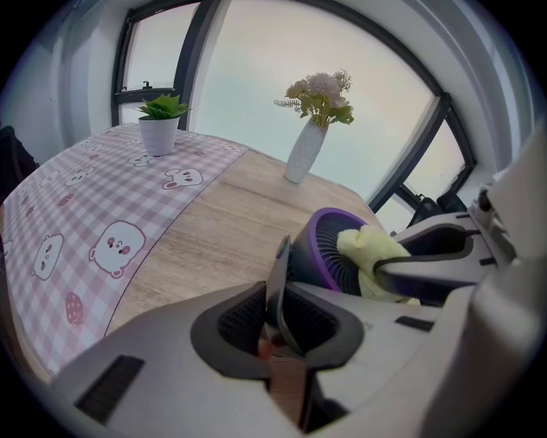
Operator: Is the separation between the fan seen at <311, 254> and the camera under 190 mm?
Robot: Yes
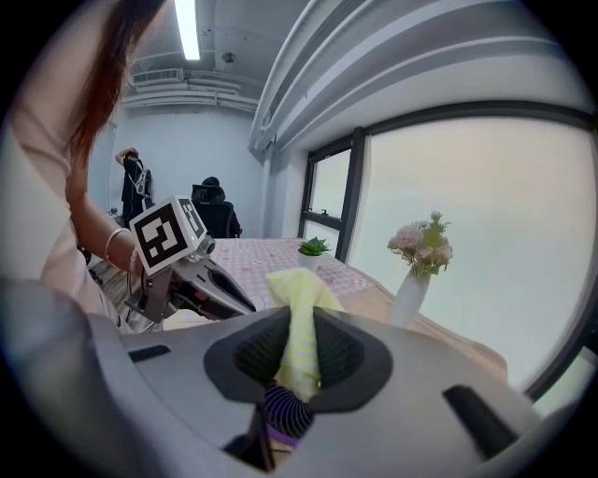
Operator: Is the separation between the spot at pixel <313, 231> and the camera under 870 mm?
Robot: No
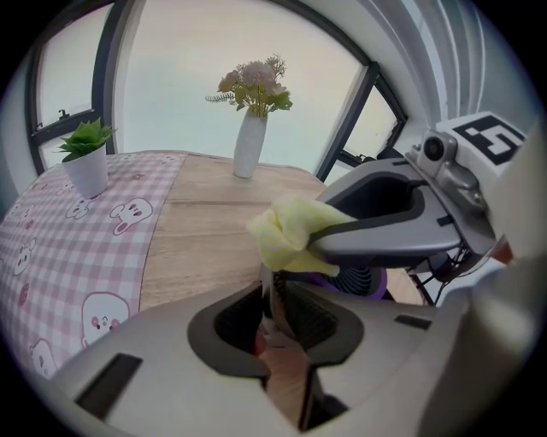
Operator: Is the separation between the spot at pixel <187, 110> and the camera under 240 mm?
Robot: No
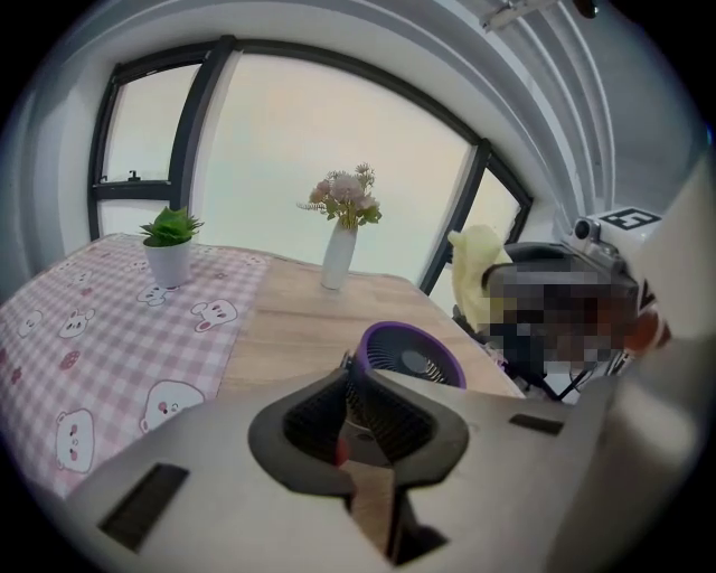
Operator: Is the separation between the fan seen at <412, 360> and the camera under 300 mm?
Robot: Yes
